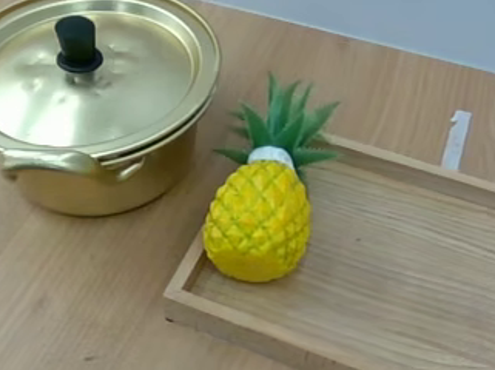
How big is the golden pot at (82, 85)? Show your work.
Real span ~ 16.5 cm
Opposite edges: (14, 5), (179, 176)
Span in the image = sqrt((179 - 14)**2 + (176 - 5)**2) = 238 px
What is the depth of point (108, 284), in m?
0.362
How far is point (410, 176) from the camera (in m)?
0.396
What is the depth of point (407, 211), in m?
0.386
